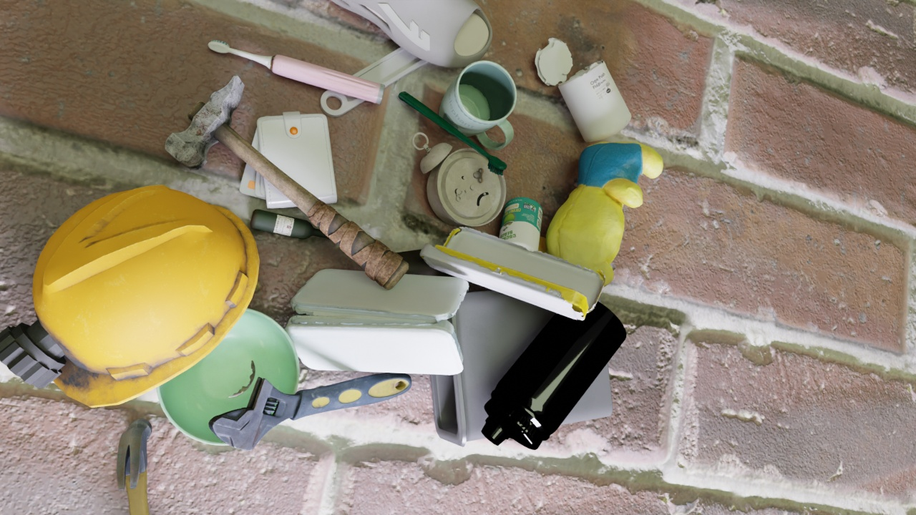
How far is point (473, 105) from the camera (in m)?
0.84
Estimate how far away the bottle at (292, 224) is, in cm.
82.0
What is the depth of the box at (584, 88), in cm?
96.3
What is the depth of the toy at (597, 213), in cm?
90.6
